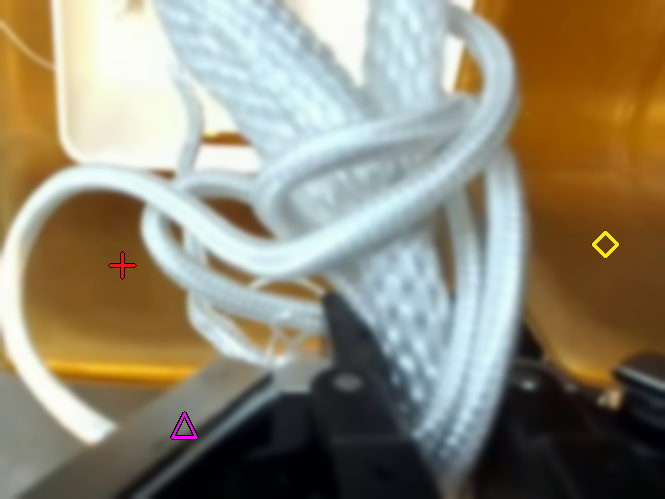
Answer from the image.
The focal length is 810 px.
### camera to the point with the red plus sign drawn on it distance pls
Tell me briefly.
Roughly 64.9 cm.

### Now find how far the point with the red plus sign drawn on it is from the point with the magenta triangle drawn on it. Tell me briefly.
Approximately 55.6 cm.

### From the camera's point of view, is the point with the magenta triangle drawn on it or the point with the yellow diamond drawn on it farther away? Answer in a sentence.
The point with the yellow diamond drawn on it sits farther back.

